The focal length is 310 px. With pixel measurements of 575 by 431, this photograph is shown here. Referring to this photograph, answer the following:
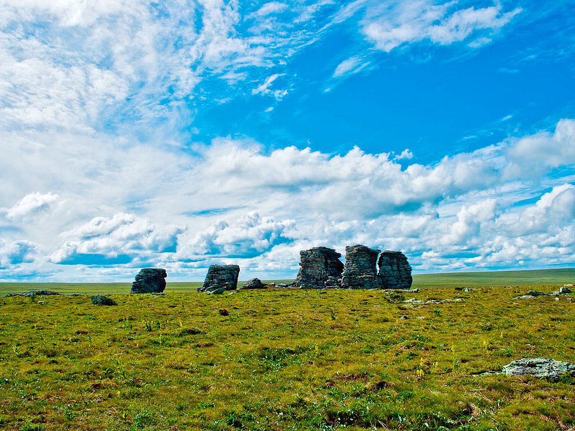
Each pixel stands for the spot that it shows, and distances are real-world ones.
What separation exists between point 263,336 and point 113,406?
16.0 m

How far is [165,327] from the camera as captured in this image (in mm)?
34827

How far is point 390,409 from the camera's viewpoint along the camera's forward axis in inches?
613

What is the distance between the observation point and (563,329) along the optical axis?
2738 cm

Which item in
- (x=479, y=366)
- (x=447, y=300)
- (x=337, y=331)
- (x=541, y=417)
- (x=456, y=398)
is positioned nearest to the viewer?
(x=541, y=417)

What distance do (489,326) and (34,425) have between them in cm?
3548

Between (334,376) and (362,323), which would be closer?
(334,376)

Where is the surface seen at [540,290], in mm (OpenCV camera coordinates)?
(47377, 14223, 56988)

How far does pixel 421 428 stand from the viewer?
548 inches

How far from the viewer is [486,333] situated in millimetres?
28575

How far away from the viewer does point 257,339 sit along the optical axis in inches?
1190

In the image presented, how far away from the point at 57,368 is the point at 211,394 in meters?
12.4

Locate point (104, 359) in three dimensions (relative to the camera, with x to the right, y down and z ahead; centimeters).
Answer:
(-1395, 1109, 2441)

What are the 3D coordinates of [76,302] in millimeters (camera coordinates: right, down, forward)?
(-37084, 15525, 56407)

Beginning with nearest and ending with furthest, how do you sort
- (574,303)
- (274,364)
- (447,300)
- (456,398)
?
(456,398), (274,364), (574,303), (447,300)

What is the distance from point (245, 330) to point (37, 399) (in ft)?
61.3

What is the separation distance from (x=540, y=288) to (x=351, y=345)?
5482 centimetres

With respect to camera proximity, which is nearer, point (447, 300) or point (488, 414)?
point (488, 414)

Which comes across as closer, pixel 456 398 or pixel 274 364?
pixel 456 398

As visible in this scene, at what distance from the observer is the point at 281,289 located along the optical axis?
257 ft

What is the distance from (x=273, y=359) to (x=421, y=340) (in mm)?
13295

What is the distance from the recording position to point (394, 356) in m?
23.9

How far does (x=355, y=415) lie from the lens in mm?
15631
